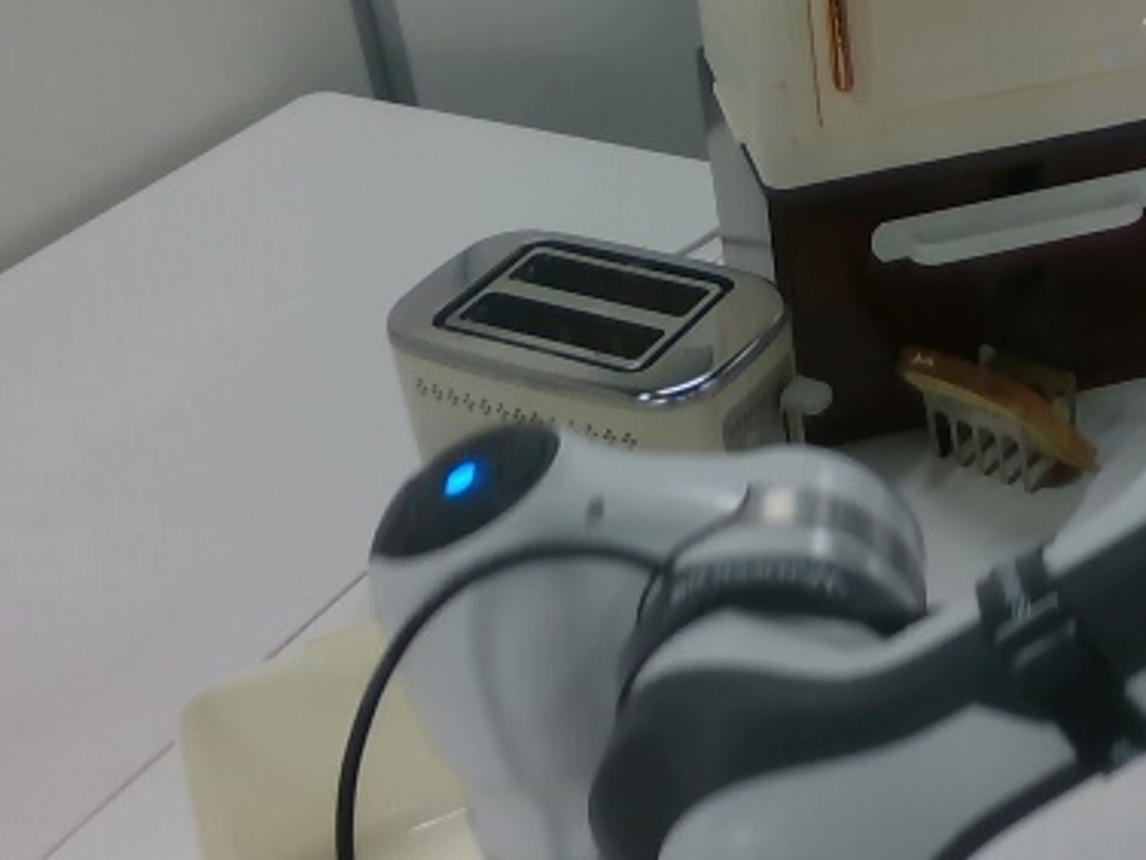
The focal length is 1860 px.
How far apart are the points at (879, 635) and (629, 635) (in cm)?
9.6
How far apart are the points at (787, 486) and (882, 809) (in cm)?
12.8
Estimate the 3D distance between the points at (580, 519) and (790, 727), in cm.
11.5
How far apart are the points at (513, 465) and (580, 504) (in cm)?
2.5
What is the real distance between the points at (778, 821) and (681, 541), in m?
0.12
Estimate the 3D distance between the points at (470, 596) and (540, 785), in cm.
7.7
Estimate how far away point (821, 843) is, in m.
0.50
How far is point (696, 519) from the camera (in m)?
0.59
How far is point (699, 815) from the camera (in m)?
0.50
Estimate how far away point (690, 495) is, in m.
0.59
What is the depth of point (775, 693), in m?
0.51
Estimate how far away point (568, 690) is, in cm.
59.0
